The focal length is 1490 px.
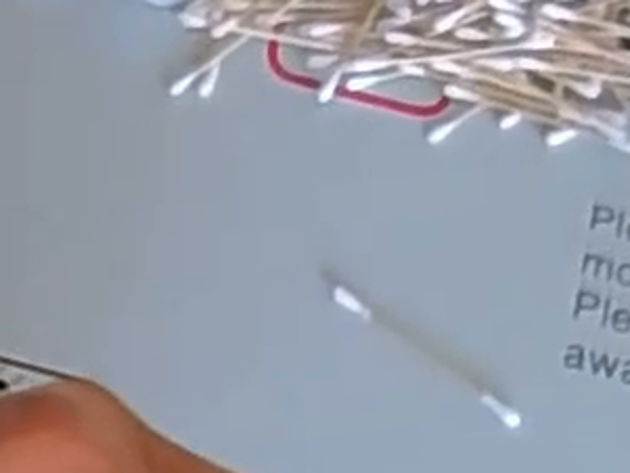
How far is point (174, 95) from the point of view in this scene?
52.9cm

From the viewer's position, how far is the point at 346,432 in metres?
0.465

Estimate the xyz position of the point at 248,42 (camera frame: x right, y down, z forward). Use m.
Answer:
(-0.024, -0.070, 0.535)

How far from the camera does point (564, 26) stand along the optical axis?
1.748ft

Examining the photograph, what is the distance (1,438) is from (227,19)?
1.019ft

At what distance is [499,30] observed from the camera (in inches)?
20.92

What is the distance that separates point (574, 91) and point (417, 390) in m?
0.132

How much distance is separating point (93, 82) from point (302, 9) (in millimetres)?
81

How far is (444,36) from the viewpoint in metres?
0.533

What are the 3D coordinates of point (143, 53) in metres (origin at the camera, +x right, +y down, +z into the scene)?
(-0.062, -0.066, 0.536)

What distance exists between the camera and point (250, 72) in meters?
0.534

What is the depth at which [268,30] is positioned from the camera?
1.772 ft

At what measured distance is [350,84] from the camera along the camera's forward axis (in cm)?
53.4

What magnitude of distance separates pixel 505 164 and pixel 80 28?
16.2 centimetres

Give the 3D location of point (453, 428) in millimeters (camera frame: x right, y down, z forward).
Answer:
(43, 60, 467)

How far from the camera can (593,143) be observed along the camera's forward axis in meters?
0.529

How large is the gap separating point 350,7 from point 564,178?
10.2 centimetres
